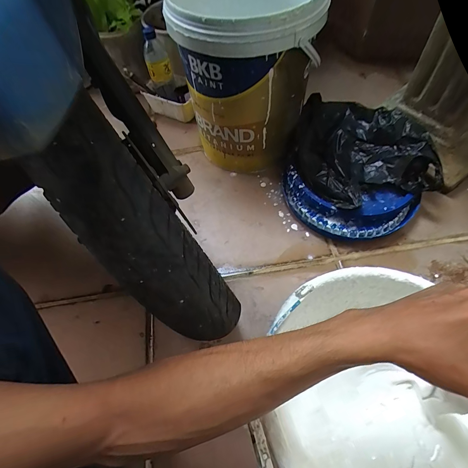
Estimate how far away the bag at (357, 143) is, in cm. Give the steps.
Endpoints: (290, 160), (440, 161)
Actual size ≈ 35.3 cm
Size in pixels = √((440 − 290)² + (161 − 160)²) = 150 px
Focal length ≈ 300 px
Depth = focal length × actual size / size in pixels = 300 × 35.3 / 150 = 70.6 cm
